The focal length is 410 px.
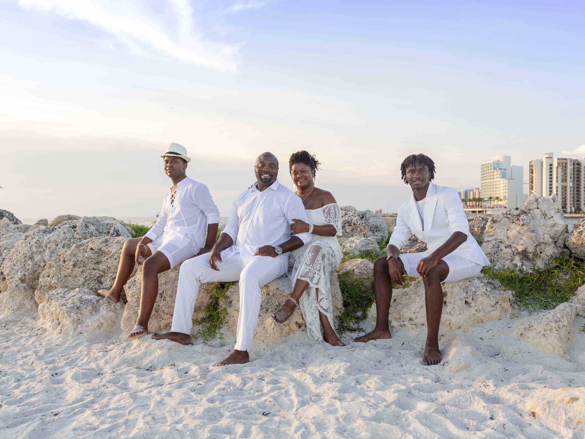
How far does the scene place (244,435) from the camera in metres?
2.74

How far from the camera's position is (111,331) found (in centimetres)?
511

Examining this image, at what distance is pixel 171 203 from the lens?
5410 millimetres

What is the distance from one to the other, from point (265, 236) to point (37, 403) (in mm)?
2633

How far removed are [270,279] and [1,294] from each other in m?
5.39

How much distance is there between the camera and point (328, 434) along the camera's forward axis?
272 centimetres

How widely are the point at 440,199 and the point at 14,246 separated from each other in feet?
23.6

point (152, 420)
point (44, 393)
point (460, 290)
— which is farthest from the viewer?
point (460, 290)

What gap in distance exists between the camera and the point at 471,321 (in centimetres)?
441

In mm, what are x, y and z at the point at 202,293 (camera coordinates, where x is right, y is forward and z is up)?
(-1113, 5053, -916)

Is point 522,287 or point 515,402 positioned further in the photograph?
point 522,287

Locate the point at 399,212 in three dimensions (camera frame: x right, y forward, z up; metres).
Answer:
(1.30, 4.96, 0.08)

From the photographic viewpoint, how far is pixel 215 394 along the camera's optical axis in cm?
334

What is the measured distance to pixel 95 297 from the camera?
218 inches

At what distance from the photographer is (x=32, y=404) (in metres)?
3.34

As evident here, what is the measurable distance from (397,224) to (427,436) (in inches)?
108

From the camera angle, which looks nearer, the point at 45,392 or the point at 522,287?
the point at 45,392

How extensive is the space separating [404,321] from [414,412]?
1.80 m

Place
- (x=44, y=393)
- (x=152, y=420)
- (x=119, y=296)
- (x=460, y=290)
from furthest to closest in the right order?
(x=119, y=296) → (x=460, y=290) → (x=44, y=393) → (x=152, y=420)

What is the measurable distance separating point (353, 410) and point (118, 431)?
1661 mm

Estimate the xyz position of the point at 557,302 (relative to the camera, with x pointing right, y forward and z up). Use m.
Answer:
(3.10, 4.77, -0.97)

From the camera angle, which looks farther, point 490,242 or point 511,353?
point 490,242

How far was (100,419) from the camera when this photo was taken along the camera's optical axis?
301cm
